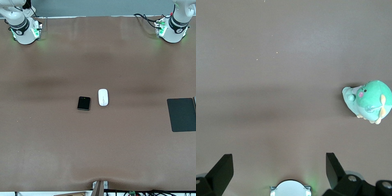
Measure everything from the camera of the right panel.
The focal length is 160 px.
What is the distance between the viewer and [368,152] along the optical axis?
689mm

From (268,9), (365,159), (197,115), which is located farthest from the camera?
(365,159)

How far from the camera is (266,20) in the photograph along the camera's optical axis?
1.849ft

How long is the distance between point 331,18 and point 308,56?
15.5 centimetres

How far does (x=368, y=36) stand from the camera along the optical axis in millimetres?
578

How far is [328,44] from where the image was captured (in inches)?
22.99

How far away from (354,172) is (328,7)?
0.691 meters

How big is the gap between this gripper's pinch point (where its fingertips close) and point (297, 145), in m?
0.538

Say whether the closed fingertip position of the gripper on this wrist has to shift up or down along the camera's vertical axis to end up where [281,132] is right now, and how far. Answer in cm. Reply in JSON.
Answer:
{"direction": "down", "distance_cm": 8.7}

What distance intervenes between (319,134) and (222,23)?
0.571m

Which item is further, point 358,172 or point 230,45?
point 358,172

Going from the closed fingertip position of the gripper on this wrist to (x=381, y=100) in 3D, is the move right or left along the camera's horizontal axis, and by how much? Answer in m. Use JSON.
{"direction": "right", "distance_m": 0.263}

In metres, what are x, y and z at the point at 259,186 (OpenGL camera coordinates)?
(-0.164, -0.416, -0.732)

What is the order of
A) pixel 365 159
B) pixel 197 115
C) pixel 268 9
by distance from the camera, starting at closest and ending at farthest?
pixel 268 9 → pixel 197 115 → pixel 365 159

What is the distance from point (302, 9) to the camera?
0.555 metres

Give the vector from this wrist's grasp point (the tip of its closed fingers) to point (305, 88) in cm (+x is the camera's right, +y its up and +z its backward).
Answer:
(5.9, 9.6, -46.0)

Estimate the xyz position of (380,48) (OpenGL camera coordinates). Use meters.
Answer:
(0.319, 0.182, -0.588)

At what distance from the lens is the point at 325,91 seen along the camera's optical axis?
62.6cm

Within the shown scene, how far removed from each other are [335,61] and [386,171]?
54.9 cm

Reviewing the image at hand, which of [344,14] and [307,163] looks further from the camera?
[307,163]

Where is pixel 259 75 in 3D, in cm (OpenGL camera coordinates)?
(-13.4, 8.8, -60.9)

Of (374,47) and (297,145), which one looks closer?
(374,47)

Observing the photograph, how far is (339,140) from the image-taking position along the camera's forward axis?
2.219ft

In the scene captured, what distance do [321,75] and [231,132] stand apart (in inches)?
17.48

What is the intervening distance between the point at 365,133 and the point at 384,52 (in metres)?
0.332

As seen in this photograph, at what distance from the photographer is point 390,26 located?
0.570 meters

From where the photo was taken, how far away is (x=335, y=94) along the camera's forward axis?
629mm
